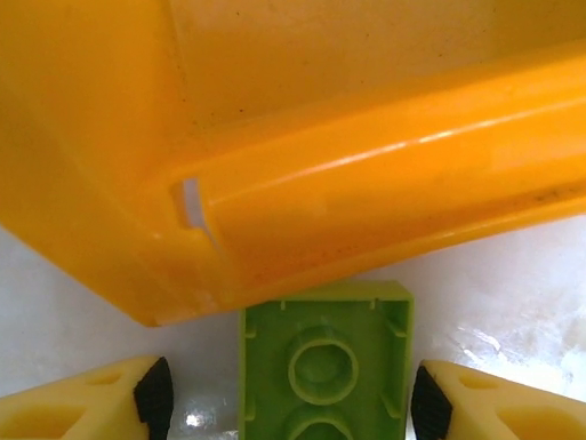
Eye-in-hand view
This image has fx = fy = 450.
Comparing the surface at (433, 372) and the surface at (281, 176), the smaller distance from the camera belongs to the surface at (281, 176).
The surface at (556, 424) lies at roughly 2.7 inches from the camera.
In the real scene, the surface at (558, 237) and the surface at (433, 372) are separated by 1.6 inches, point to point.
